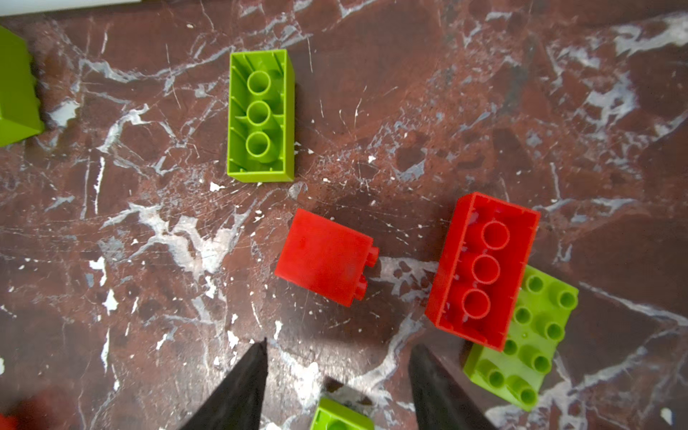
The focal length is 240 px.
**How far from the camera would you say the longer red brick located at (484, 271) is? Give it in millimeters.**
It's about 120 millimeters away.

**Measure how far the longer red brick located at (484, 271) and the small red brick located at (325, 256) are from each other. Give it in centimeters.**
approx 7.9 centimeters

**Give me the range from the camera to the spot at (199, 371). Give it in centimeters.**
Roughly 14.5 centimeters.

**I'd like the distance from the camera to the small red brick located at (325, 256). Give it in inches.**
The camera is 4.5 inches from the small red brick located at (325, 256).

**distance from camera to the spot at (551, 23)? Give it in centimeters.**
Roughly 14.3 centimeters.

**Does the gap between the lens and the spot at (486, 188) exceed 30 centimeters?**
Nope.

